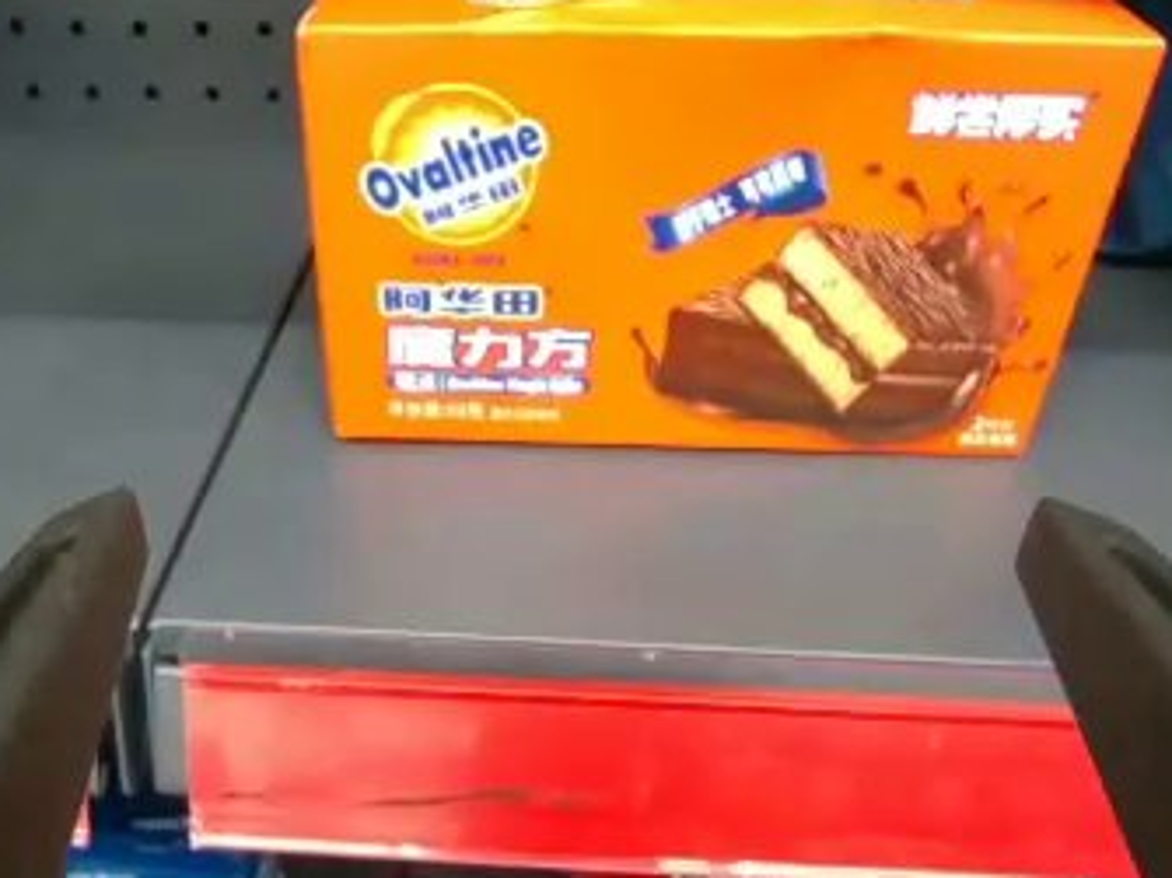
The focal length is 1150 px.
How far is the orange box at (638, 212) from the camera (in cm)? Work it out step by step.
Physical span ~ 18.2 cm
Opposite edges: (312, 203), (1099, 225)
Apparent span = sqrt((1099 - 312)**2 + (225 - 203)**2) = 787 px
Depth = focal length * physical span / apparent span = 1150 * 18.2 / 787 = 26.6 cm
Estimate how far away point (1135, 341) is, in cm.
35.2
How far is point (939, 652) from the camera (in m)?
0.24
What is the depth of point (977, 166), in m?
0.26
